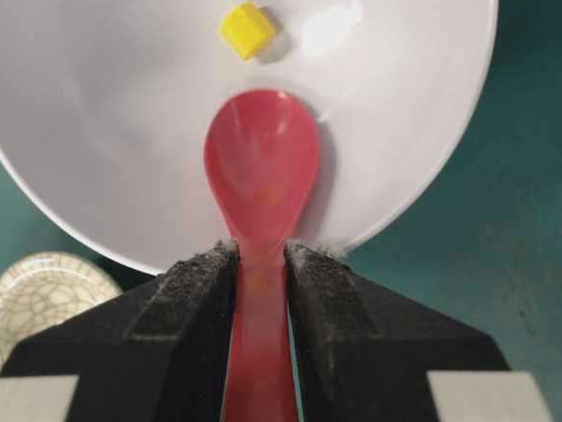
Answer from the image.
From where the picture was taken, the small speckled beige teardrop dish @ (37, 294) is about 246 millimetres away.
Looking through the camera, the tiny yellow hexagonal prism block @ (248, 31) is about 225 millimetres away.
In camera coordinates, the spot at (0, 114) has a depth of 199 millimetres.
